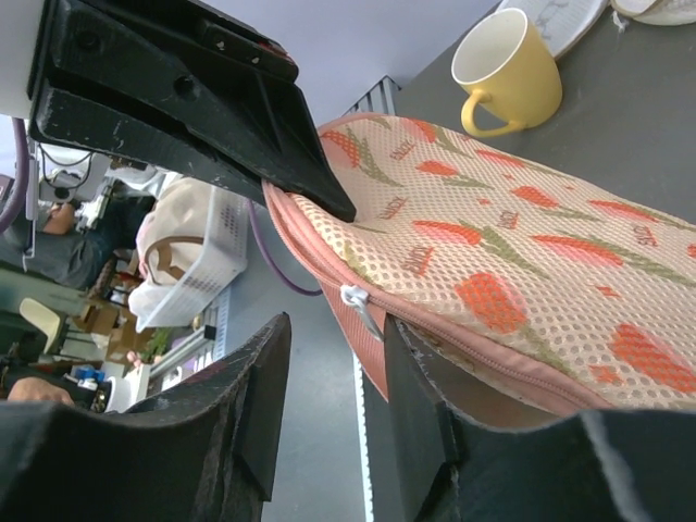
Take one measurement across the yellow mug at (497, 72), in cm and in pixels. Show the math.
Physical size ≈ 9.7 cm
Edges: (456, 82), (554, 60)
Size in the image = √((554 − 456)² + (82 − 60)²) = 100 px
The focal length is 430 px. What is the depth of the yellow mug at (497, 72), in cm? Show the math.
Depth = focal length × physical size / size in the image = 430 × 9.7 / 100 = 41.7 cm
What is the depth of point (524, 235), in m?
0.158
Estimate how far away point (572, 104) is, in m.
0.435
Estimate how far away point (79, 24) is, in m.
0.138
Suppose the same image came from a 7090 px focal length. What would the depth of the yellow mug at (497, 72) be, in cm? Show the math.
Depth = focal length × physical size / size in the image = 7090 × 9.7 / 100 = 687.7 cm
